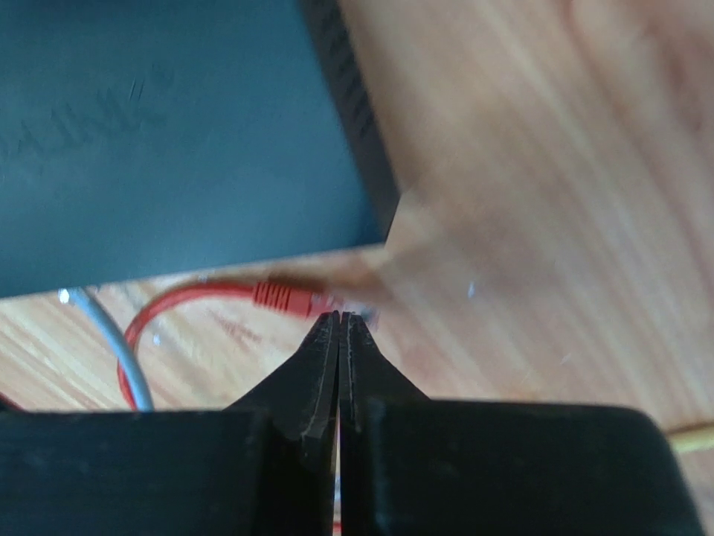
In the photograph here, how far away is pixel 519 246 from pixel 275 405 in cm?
9.1

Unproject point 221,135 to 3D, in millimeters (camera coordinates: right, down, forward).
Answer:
(-31, -31, 110)

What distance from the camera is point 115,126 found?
114mm

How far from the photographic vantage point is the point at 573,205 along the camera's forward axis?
12.8cm

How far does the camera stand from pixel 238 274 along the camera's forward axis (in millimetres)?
173

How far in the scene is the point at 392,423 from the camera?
1.30 inches

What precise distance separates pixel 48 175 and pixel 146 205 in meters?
0.030

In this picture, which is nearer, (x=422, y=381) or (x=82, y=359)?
(x=422, y=381)

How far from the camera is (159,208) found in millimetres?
128

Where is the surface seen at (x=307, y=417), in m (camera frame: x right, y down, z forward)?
(-0.007, 0.022, 0.070)

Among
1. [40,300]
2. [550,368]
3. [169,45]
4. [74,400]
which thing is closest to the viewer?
[169,45]

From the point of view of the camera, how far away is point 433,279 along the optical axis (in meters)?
0.154

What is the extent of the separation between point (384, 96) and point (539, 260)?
0.213 ft

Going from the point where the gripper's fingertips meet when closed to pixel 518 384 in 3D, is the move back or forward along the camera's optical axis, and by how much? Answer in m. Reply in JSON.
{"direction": "forward", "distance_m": 0.026}

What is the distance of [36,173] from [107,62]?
0.047 m

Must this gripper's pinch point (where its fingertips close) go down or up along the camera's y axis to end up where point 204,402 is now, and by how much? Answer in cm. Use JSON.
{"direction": "down", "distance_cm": 5.0}

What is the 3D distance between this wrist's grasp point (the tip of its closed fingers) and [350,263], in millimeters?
21

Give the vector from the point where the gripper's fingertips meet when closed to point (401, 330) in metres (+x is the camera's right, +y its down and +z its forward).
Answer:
(0.022, 0.006, 0.023)

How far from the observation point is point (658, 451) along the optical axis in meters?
0.033

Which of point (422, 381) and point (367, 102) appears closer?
point (367, 102)

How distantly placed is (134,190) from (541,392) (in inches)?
5.93

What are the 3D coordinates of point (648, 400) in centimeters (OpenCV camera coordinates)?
(9.9, 4.5, 16.5)

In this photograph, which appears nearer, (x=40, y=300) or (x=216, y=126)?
(x=216, y=126)

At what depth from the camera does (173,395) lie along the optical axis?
240 mm

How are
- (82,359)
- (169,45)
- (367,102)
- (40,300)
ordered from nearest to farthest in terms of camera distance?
(169,45) < (367,102) < (40,300) < (82,359)

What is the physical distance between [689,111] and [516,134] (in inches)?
1.43

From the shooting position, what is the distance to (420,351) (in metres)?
0.177
